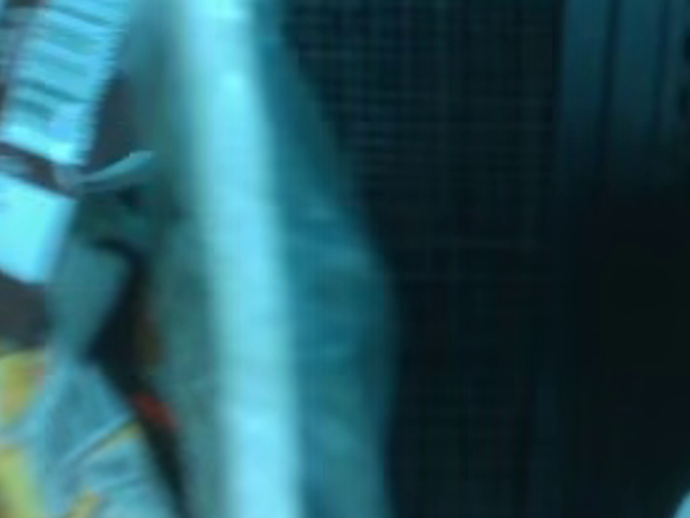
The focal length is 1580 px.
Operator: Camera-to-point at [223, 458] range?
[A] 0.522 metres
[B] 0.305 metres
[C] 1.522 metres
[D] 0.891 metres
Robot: B
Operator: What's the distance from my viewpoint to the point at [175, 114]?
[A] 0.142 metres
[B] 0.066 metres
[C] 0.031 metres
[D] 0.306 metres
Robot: D
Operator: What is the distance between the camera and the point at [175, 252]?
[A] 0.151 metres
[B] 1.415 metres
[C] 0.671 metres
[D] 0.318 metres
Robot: D
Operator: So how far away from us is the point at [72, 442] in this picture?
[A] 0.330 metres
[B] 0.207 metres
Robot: A
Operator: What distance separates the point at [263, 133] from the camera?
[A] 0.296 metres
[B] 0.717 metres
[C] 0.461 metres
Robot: A
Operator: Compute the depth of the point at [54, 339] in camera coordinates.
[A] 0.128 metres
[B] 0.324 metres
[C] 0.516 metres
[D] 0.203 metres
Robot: B
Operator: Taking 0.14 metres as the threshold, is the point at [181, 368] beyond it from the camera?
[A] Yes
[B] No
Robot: A
